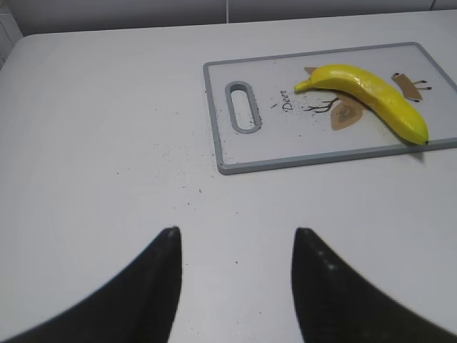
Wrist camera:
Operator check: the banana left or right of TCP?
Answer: right
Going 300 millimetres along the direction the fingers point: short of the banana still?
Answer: Yes
